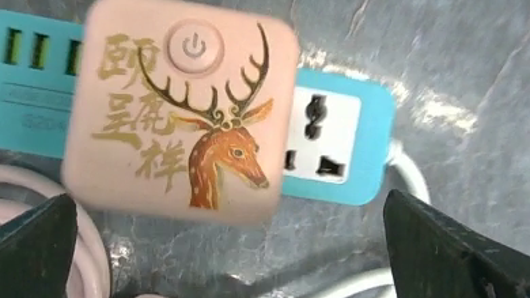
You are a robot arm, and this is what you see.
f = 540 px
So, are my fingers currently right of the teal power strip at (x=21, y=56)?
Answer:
Yep
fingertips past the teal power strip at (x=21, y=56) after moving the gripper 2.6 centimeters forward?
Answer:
Nope
